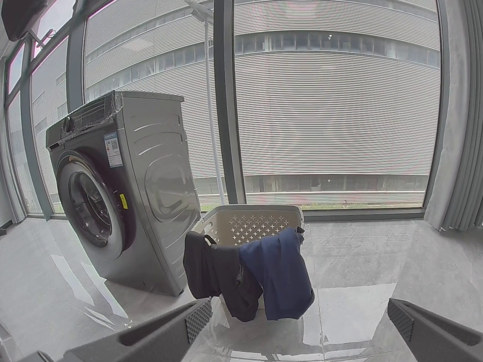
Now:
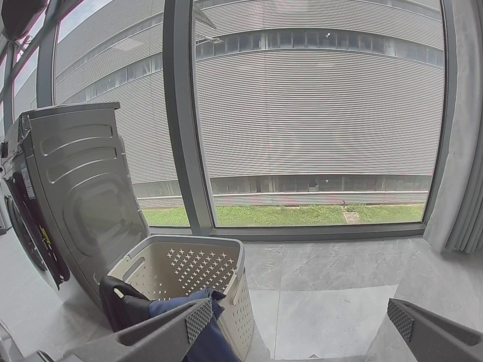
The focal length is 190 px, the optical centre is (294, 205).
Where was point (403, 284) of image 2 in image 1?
[409, 251]
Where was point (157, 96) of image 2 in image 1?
[202, 95]
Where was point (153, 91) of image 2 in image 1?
[197, 90]
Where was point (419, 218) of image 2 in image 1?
[420, 204]
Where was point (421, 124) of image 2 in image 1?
[418, 123]
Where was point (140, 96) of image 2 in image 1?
[184, 94]
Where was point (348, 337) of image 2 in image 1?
[372, 284]
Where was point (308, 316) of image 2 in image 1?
[339, 272]
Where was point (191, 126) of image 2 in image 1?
[234, 122]
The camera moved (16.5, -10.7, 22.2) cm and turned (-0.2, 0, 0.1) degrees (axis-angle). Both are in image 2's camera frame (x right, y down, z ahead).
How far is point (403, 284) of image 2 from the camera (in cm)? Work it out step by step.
In image 1: (409, 251)
Lens distortion: too large to triangulate
Depth by eye: about 78.2 cm
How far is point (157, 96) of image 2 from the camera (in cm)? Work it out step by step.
In image 1: (202, 95)
Lens distortion: too large to triangulate
Depth by eye: about 82.9 cm
